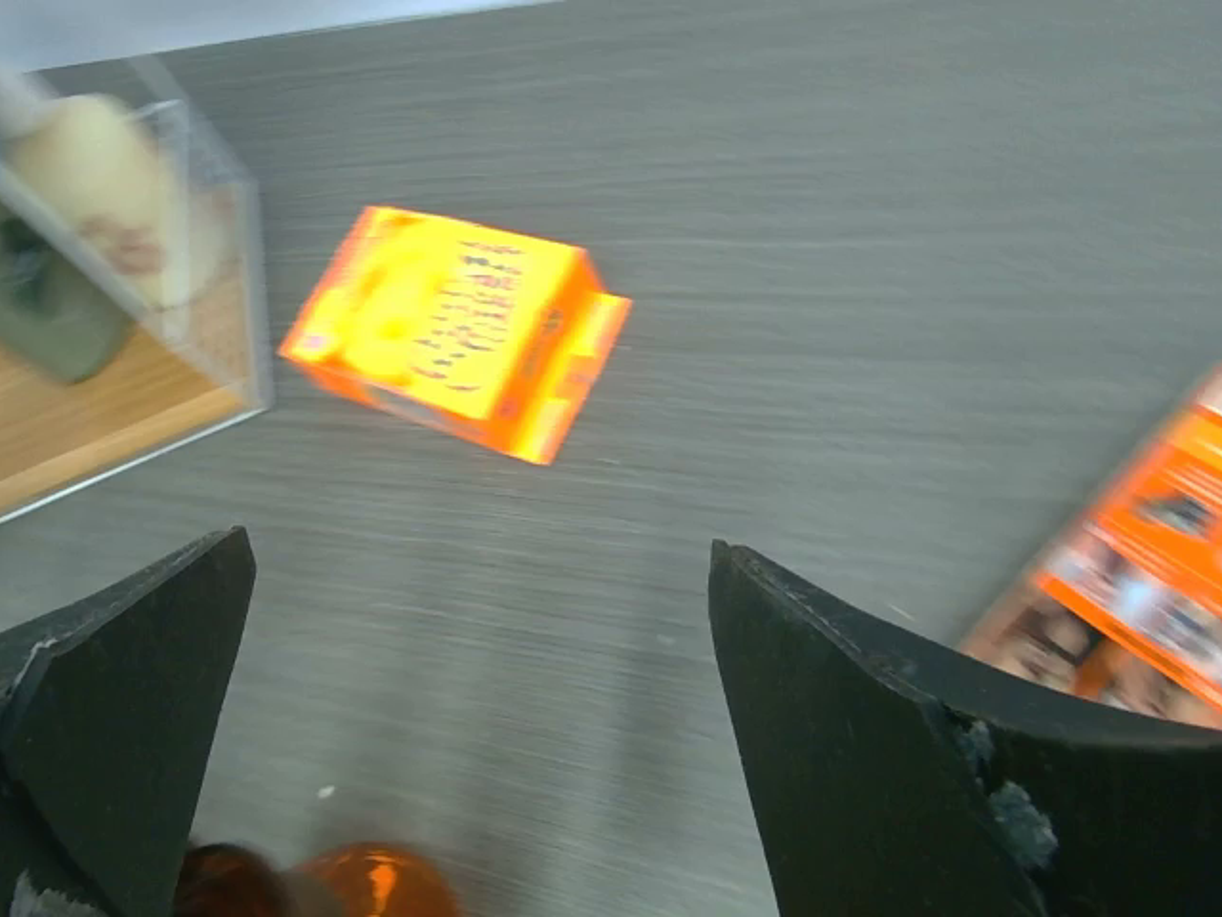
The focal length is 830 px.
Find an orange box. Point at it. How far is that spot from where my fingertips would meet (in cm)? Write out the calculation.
Where the fingertips would meet: at (474, 554), depth ≈ 14.9 cm
Orange box: at (457, 327), depth ≈ 41.7 cm
Ahead = object depth - fingertip depth = 41.7 - 14.9 = 26.8 cm
Right of the fingertips ≈ -1.4 cm
Down from the fingertips ≈ -8.4 cm
Straight-line distance = sqrt(ahead^2 + right^2 + down^2) = sqrt(26.8^2 + (-1.4)^2 + (-8.4)^2) = 28.1 cm
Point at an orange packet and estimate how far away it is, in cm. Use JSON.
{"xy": [1186, 554], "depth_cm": 28.7}
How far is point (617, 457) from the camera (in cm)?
40.4
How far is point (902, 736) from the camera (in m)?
0.079
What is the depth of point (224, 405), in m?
0.492
